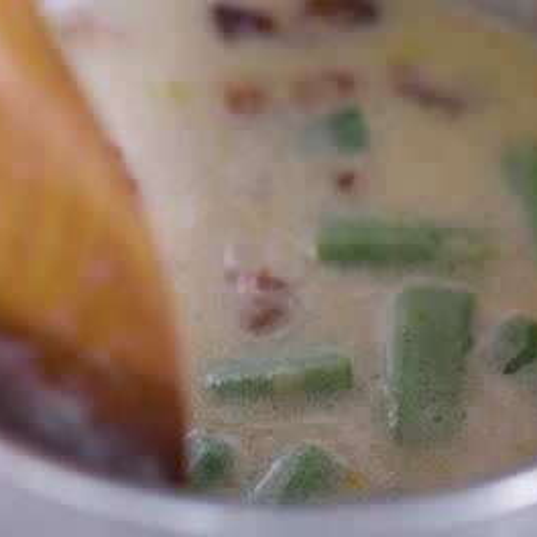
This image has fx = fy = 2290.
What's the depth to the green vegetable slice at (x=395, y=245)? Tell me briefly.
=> Maybe 41.6 cm.
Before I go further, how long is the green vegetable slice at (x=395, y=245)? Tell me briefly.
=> Somewhere around 3.1 cm.
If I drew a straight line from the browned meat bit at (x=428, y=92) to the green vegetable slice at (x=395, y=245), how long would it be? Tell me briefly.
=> 5.0 cm
